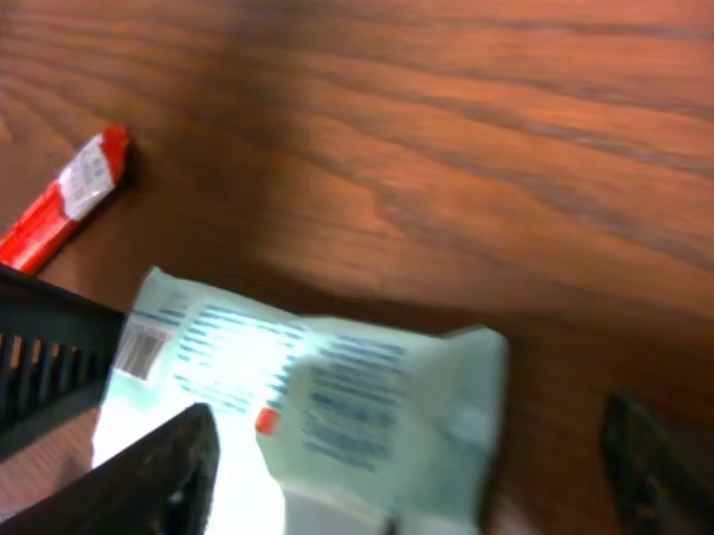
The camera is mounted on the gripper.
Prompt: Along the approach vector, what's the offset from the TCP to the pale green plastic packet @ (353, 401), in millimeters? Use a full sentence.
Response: In the gripper's forward direction, the gap from the tips to the pale green plastic packet @ (353, 401) measures 8 mm.

